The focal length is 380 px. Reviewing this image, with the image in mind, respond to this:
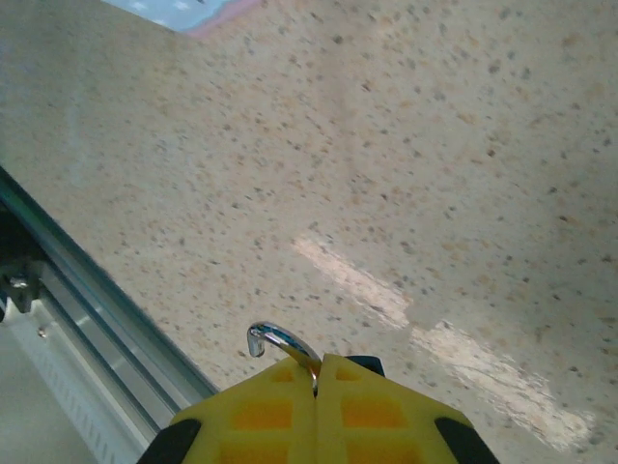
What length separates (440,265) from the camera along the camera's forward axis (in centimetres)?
13.9

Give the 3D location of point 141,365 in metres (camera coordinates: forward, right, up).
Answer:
(0.259, -0.116, -0.090)

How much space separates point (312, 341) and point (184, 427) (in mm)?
117

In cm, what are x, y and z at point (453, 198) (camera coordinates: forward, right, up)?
(13.4, 5.1, 1.3)

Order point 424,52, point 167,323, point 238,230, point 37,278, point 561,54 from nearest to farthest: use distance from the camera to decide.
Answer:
point 561,54, point 424,52, point 238,230, point 167,323, point 37,278

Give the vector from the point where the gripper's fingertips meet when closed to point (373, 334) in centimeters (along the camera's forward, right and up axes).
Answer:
(6.4, 2.5, -0.6)

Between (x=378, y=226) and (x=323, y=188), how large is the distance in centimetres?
3.0

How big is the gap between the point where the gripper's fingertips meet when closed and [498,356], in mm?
75

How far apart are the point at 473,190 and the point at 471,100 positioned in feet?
0.101

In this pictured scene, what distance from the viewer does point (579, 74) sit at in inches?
4.36

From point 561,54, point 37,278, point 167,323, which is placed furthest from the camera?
point 37,278

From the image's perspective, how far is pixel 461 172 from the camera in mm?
132

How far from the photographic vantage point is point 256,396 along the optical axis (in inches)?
2.84

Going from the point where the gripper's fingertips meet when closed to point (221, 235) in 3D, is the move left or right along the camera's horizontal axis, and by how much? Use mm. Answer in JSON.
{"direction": "left", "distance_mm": 49}

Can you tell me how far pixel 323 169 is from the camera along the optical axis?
6.42 inches

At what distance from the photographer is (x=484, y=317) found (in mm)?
132

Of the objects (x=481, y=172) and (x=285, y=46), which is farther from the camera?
(x=285, y=46)

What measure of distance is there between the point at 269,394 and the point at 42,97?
0.345m

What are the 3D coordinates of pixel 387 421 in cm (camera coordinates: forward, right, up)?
(7.2, 1.5, -3.6)

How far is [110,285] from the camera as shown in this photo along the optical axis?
274mm

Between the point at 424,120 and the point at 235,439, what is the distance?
0.394ft

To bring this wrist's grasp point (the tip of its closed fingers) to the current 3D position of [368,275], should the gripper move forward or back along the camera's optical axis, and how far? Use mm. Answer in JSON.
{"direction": "forward", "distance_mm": 63}

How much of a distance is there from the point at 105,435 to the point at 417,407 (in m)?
0.319

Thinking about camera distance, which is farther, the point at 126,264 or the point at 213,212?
the point at 126,264

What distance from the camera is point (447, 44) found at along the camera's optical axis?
13.0 centimetres

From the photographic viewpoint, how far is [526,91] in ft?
0.389

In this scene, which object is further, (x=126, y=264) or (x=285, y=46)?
(x=126, y=264)
